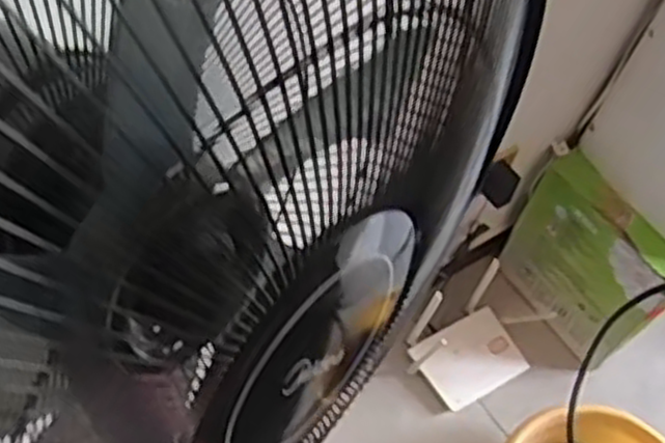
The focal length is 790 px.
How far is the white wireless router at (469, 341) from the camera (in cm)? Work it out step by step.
Opposite edges: (499, 262), (407, 355)
Real size ≈ 22.9 cm
Size in pixels = √((499 - 407)² + (355 - 262)²) = 131 px
Depth = focal length · real size / size in pixels = 790 · 22.9 / 131 = 138.1 cm
